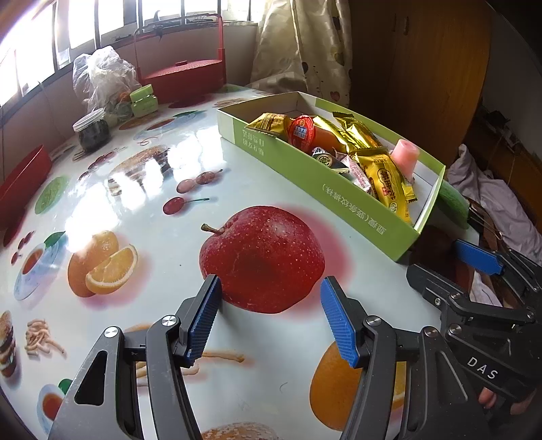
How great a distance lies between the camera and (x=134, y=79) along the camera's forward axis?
0.994 feet

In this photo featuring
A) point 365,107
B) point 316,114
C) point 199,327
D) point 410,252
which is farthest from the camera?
point 365,107

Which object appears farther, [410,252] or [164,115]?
[164,115]

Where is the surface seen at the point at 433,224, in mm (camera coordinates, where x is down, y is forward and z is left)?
(-3, 159, -163)

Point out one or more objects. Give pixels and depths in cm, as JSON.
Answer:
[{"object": "fruit-print tablecloth", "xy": [142, 190], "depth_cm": 17.8}, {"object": "orange jelly cup", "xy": [307, 133], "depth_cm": 18.4}]

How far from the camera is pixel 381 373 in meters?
0.046

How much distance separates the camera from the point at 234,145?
225 mm

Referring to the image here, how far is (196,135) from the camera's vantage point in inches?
9.68

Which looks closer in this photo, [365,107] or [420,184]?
[420,184]

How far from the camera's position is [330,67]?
526mm

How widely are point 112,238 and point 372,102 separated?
39.84 inches

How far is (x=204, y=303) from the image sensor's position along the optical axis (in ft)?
0.291

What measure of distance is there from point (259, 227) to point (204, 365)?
0.334 ft

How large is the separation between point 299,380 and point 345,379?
2.6 cm

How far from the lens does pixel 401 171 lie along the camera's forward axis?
181 millimetres

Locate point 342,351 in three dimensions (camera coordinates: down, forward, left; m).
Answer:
(0.052, 0.073, -0.031)

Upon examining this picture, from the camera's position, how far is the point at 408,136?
2.331ft
